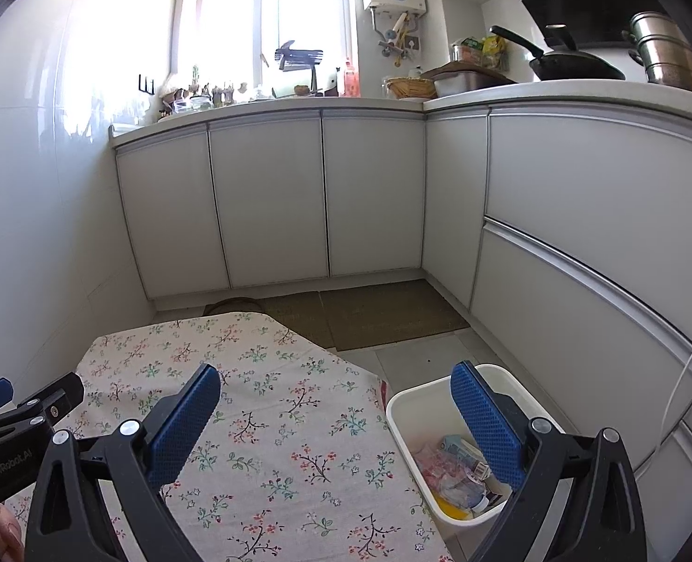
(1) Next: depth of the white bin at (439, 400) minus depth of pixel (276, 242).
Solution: -64.6 cm.
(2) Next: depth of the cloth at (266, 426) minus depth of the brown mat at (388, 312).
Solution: -72.1 cm.
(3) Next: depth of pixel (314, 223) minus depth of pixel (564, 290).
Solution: 56.4 cm.
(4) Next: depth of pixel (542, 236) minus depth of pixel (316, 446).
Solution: 22.8 cm.
